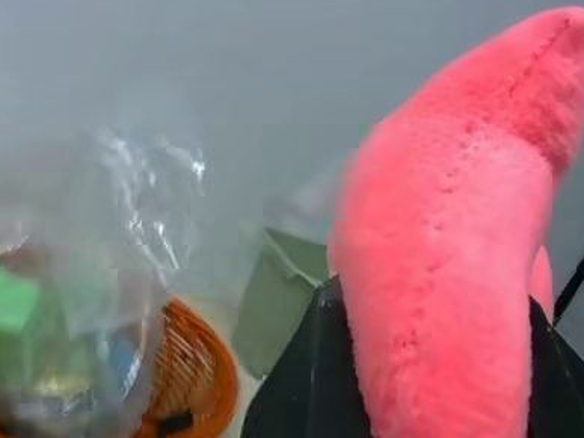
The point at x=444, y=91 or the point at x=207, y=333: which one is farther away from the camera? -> Looks like the point at x=207, y=333.
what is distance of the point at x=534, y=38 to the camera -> 7.4cm or so.
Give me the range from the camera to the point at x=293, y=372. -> The depth is 6.6cm.
